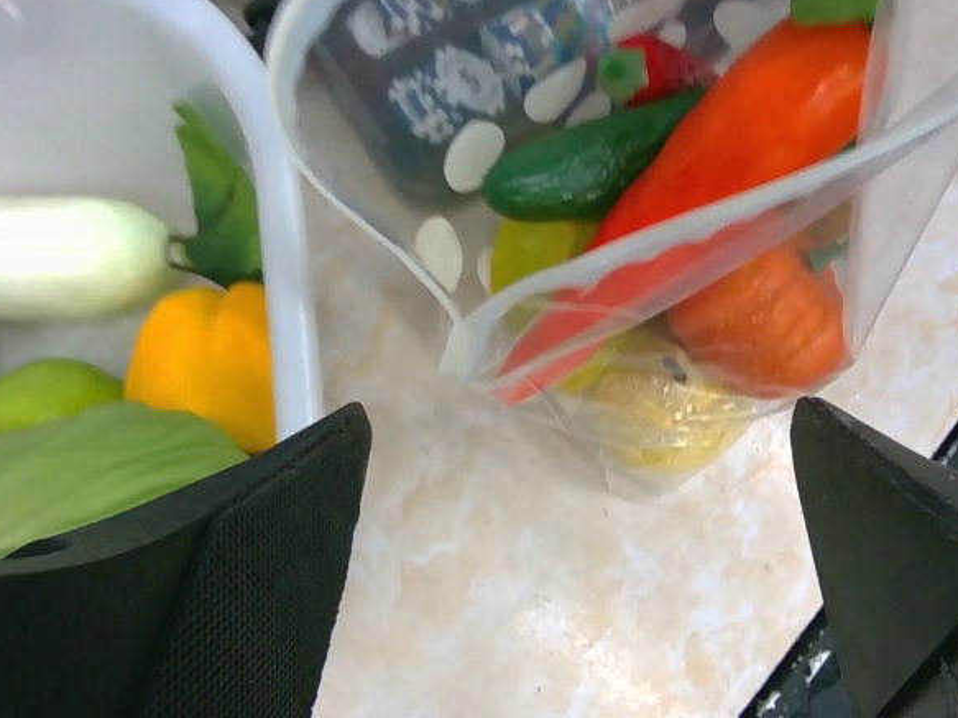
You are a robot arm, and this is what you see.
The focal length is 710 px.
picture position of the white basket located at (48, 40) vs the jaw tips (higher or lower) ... higher
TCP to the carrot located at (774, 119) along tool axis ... 9.0 cm
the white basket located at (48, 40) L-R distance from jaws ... 18.2 cm to the left
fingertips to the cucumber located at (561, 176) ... 11.5 cm
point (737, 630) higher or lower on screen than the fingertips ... lower
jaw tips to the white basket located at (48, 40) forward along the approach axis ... 14.4 cm
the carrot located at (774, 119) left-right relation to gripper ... right
